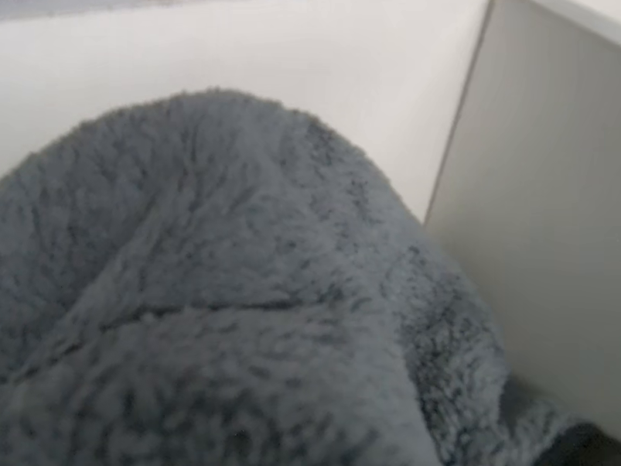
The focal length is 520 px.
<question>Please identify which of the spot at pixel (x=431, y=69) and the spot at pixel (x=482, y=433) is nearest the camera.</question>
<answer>spot at pixel (x=482, y=433)</answer>
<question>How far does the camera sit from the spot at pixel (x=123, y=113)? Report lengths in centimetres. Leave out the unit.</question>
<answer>9.6</answer>
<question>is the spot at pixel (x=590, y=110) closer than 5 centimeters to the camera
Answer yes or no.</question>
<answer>No</answer>
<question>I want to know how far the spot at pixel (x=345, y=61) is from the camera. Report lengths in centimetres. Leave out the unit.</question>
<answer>11.1</answer>
